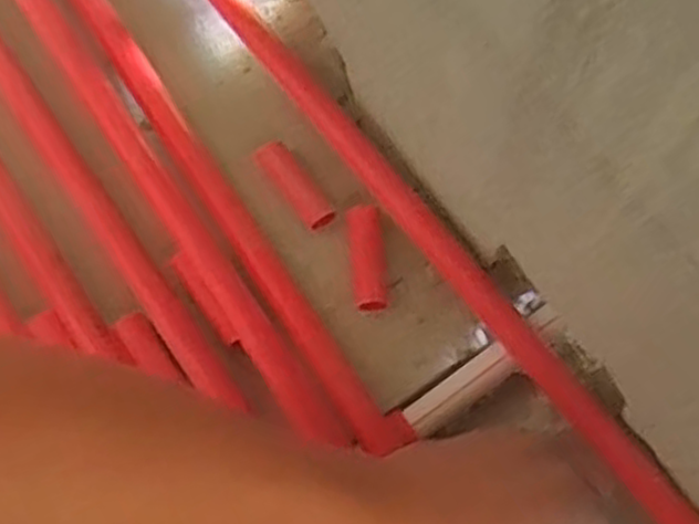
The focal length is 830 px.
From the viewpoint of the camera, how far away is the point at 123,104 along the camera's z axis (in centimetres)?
52.5

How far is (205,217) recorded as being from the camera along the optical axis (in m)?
0.51

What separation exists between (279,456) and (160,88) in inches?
10.92

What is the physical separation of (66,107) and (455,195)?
25.6cm

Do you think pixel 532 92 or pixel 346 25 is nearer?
pixel 532 92

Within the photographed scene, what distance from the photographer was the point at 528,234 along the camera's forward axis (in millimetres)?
411

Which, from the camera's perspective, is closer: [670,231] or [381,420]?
[670,231]

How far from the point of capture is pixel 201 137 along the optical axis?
0.53 meters

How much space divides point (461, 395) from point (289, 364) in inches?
3.97

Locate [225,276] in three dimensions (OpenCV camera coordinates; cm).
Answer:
(-7.4, 0.9, 49.3)

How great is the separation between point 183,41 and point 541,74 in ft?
1.05

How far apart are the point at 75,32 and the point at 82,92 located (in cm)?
4.0

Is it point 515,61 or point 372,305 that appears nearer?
point 515,61

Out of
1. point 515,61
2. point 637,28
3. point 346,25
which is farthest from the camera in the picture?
point 346,25

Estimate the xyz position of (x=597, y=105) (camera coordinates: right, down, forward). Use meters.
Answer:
(0.085, -0.053, 0.281)

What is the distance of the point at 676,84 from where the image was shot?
0.23 m

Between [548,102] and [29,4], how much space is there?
1.245 feet

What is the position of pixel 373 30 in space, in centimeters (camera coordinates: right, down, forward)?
(1.2, -11.9, 42.6)

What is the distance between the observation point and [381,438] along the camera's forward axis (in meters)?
0.46

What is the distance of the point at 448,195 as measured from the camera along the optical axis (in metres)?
0.47

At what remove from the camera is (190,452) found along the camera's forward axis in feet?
1.06

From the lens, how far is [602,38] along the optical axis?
253mm

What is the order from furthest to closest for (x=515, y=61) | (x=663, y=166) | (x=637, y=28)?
(x=515, y=61) → (x=663, y=166) → (x=637, y=28)
